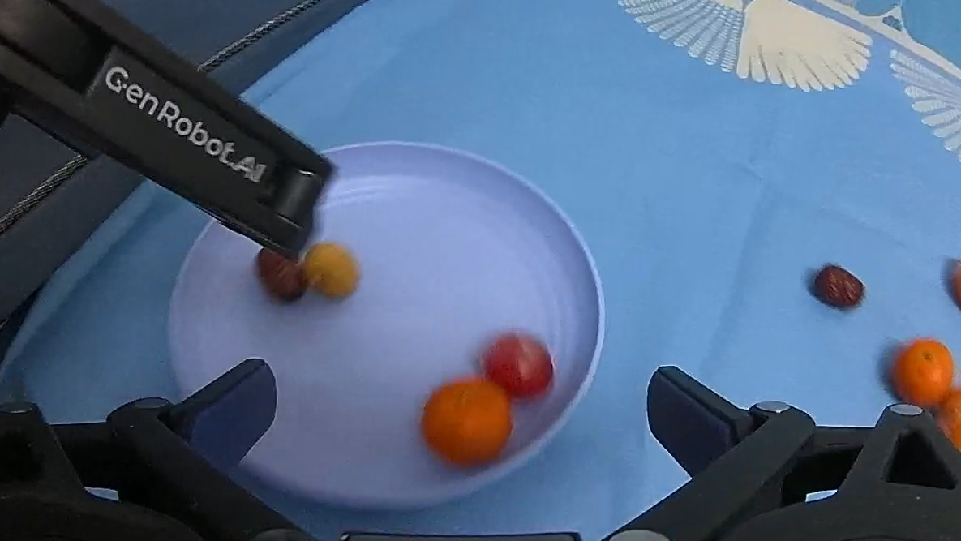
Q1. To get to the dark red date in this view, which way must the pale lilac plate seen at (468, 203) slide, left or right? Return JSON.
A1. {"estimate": "left"}

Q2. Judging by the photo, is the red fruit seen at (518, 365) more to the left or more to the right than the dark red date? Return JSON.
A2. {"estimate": "right"}

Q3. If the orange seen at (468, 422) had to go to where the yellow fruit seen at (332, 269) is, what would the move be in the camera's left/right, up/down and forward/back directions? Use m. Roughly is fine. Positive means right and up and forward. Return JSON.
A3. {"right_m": -0.06, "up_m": 0.06, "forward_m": 0.05}

